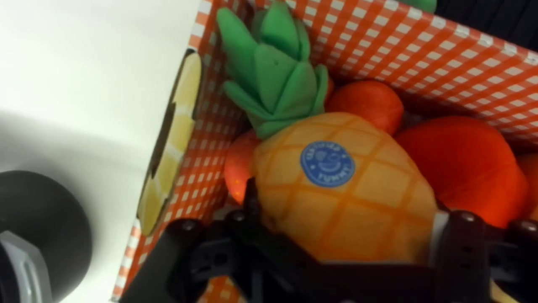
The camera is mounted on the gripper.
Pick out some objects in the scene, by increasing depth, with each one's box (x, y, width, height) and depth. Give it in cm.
red checkered box: [113, 0, 425, 303], 15.7 cm
red plush toy: [395, 117, 133, 111], 16.8 cm
red plush toy: [325, 80, 79, 55], 18.0 cm
red plush toy: [224, 130, 37, 74], 18.8 cm
black cylindrical object: [0, 171, 92, 132], 20.0 cm

